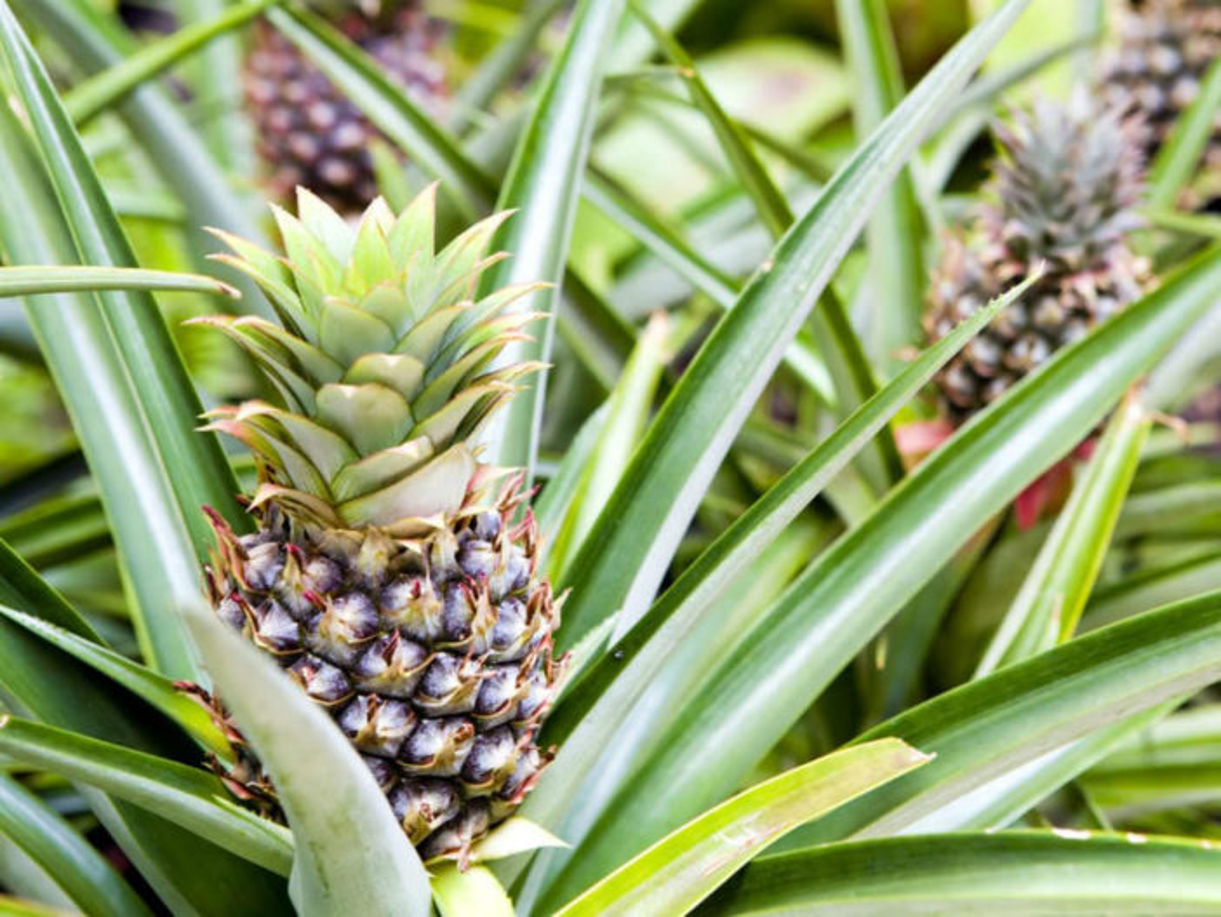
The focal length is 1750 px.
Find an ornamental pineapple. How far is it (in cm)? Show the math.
Position in the image: (390, 514)
Opposite edges: (312, 195), (442, 853)
Apparent span = √((442 − 312)² + (853 − 195)²) = 671 px
True span ≈ 21.0 cm
Depth = focal length × true span / apparent span = 1750 × 21.0 / 671 = 54.8 cm
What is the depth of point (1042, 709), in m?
0.589
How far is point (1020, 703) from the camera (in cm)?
59.5
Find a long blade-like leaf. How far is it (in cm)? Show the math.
Position in the image: (698, 592)
Opposite edges: (531, 811), (1016, 289)
Apparent span = √((1016 − 531)² + (811 − 289)²) = 713 px
True span ≈ 23.3 cm
Depth = focal length × true span / apparent span = 1750 × 23.3 / 713 = 57.2 cm
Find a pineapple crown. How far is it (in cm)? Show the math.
Position in the image: (371, 364)
Opposite edges: (353, 528), (385, 204)
Apparent span = √((385 − 353)² + (528 − 204)²) = 326 px
True span ≈ 10.1 cm
Depth = focal length × true span / apparent span = 1750 × 10.1 / 326 = 54.2 cm
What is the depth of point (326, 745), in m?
0.463
